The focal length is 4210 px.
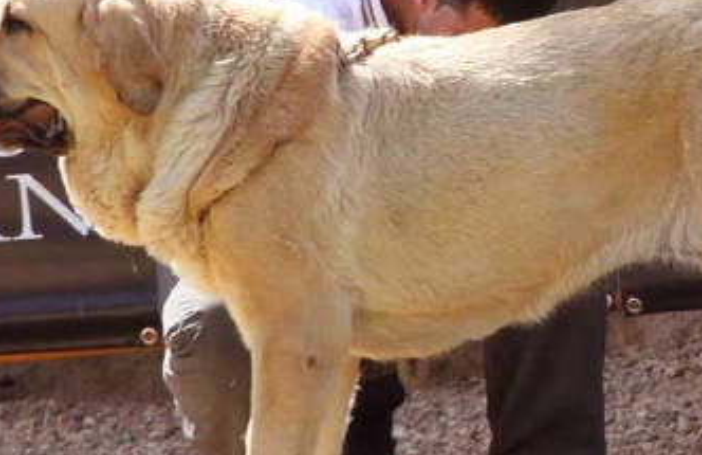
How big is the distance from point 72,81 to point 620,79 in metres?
1.43

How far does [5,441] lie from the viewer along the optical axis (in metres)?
17.4

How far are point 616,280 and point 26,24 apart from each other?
13.7ft

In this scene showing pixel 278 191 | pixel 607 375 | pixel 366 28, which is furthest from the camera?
pixel 607 375

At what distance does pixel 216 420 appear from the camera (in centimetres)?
1226

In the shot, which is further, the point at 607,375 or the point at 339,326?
the point at 607,375

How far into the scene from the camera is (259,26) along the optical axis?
35.9 feet

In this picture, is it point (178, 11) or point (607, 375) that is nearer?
point (178, 11)

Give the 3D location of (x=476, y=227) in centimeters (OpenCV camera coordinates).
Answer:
(33, 0, 1103)

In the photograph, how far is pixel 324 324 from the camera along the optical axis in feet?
35.0

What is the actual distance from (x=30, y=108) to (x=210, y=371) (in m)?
1.56

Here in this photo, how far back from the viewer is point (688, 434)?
1555 centimetres

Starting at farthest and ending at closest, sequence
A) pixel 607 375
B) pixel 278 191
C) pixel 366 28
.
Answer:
pixel 607 375
pixel 366 28
pixel 278 191

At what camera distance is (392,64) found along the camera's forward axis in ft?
36.6

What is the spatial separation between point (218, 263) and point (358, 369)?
1.16 m

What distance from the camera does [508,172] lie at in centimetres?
1099

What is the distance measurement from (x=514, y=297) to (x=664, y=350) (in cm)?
749

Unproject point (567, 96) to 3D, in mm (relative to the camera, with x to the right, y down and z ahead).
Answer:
(565, -342, 10961)

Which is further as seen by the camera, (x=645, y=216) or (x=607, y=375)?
(x=607, y=375)

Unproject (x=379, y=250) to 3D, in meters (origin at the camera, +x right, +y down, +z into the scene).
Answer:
(0.07, 0.06, 10.95)

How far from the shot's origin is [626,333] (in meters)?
19.2

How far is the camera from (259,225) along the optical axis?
10.6 m

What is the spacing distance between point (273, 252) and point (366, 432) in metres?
3.65
